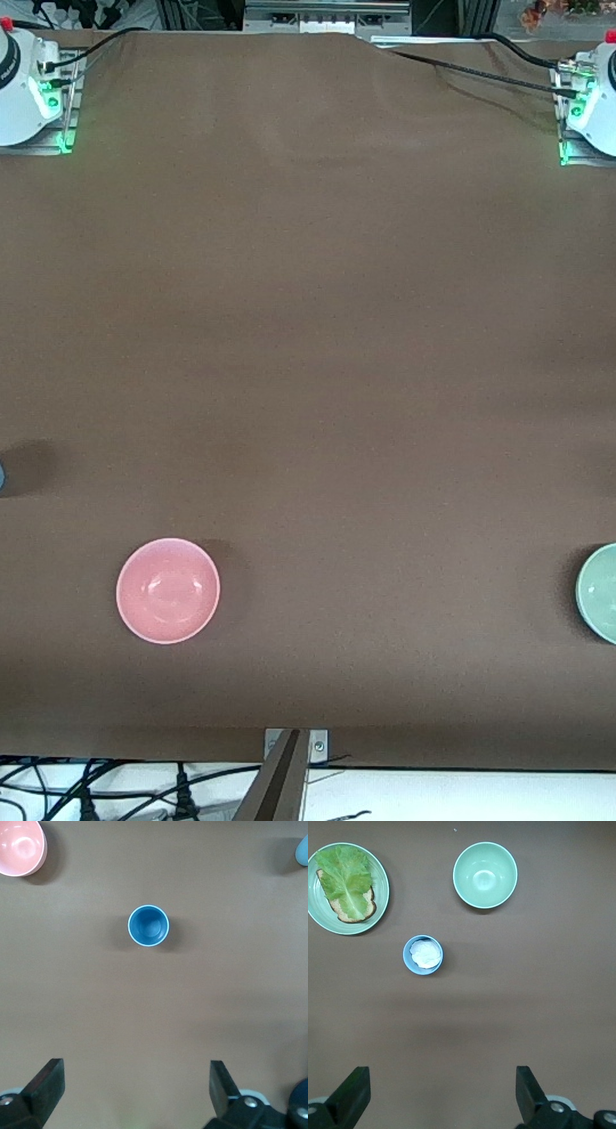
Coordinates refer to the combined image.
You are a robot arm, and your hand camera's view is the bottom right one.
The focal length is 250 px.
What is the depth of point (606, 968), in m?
0.594
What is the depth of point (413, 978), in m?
0.603
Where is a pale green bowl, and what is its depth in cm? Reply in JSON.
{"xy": [484, 873], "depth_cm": 55.7}
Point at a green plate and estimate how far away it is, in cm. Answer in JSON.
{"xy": [308, 898], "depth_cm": 56.2}
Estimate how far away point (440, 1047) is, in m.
0.625
